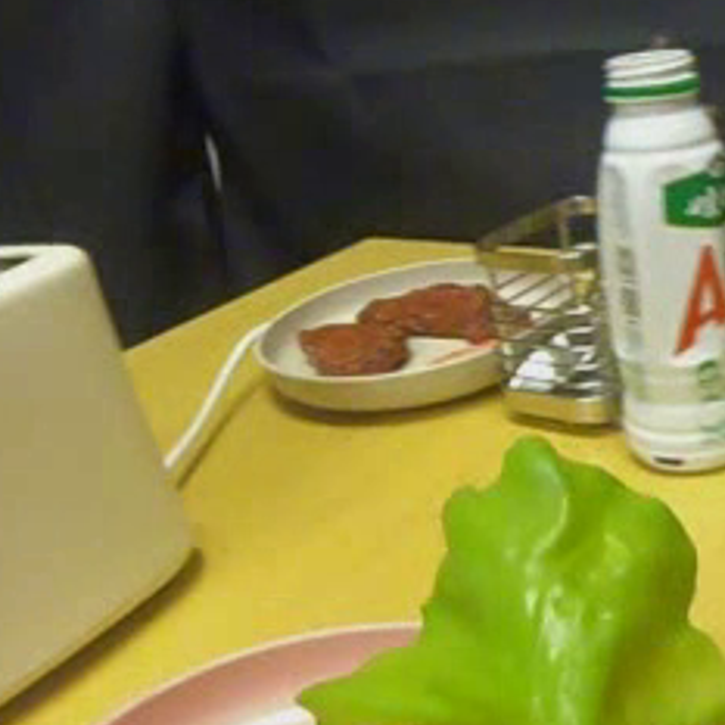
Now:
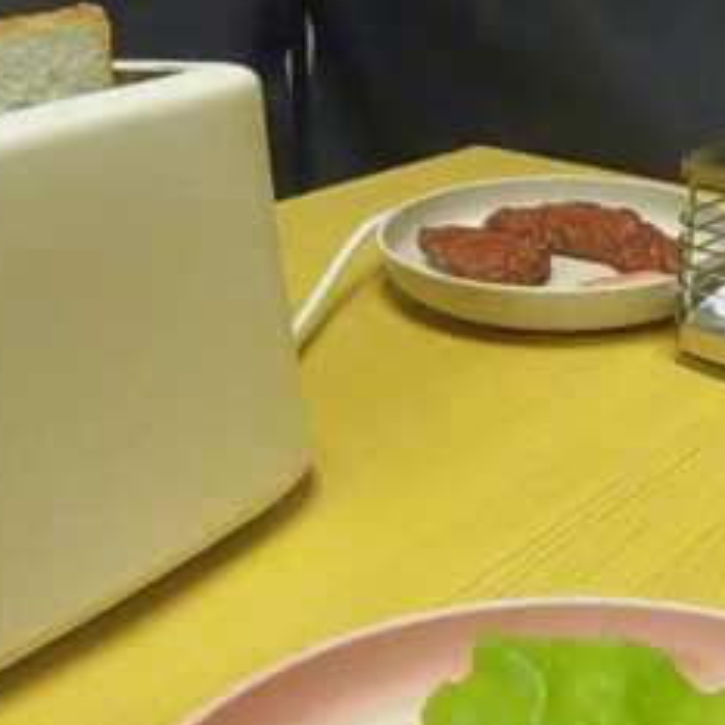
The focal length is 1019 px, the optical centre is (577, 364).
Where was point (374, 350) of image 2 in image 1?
[260, 444]
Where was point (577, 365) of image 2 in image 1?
[426, 434]
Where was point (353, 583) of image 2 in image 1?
[227, 633]
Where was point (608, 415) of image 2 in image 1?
[447, 473]
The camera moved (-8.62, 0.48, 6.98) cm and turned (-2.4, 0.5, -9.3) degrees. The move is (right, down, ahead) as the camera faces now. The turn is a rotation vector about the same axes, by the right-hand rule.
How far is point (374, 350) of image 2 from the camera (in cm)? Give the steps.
Match in image 1: (260, 444)
Lens distortion: too large to triangulate
Depth by eye ≈ 46.9 cm
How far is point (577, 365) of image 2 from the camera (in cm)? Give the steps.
Match in image 1: (426, 434)
Lens distortion: too large to triangulate
Depth by eye ≈ 45.5 cm
